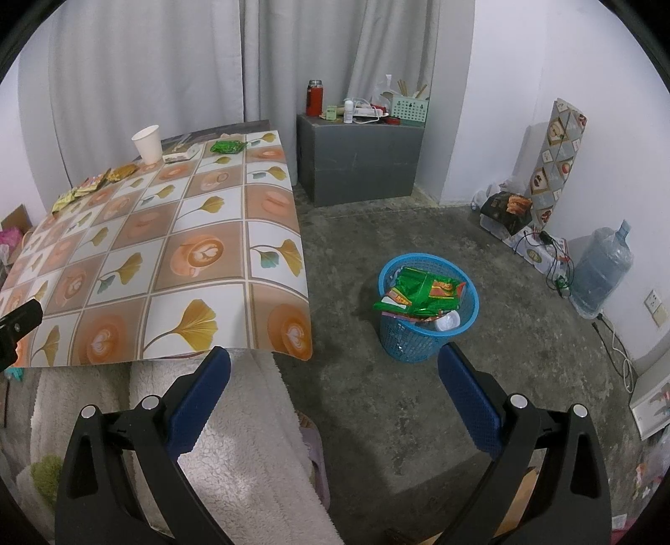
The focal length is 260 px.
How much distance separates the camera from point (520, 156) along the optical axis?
1136mm

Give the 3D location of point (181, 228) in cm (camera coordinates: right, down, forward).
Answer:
(-18.6, -6.0, 27.5)

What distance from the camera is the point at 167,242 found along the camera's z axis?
254 mm

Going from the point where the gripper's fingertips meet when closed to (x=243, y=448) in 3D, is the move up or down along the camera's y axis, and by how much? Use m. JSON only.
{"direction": "down", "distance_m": 0.095}

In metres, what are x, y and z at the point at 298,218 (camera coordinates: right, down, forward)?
(-0.149, -0.264, 1.130)

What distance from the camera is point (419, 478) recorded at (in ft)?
1.47

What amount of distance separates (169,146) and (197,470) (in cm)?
105.7

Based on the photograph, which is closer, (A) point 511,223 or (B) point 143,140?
(B) point 143,140

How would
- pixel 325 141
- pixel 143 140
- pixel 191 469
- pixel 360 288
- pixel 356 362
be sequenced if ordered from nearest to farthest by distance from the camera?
pixel 191 469 < pixel 143 140 < pixel 356 362 < pixel 360 288 < pixel 325 141

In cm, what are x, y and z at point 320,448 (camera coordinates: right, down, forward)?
(-2.6, 38.1, 48.2)

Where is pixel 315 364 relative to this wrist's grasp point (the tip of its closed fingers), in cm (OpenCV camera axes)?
(-4.4, 19.7, 53.6)

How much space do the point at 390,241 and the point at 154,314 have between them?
3.160ft

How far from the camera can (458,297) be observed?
1.682 ft

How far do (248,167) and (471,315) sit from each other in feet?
1.81

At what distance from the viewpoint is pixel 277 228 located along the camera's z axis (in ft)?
0.98

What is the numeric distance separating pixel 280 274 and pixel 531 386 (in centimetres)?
83.9

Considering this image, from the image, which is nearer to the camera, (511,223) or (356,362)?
(356,362)

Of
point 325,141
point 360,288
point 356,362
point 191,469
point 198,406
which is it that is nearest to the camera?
point 198,406

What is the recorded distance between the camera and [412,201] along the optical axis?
4.257 ft

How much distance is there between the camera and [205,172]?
403 mm

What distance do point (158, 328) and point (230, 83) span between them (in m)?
1.13

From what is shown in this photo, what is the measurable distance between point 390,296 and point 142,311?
439mm

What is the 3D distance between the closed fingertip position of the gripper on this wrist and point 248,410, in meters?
0.12

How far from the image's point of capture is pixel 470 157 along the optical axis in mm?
1110

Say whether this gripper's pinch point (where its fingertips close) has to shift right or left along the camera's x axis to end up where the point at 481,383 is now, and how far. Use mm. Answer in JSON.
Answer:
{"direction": "right", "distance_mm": 51}

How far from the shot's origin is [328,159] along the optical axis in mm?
1031

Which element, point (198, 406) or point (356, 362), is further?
point (356, 362)
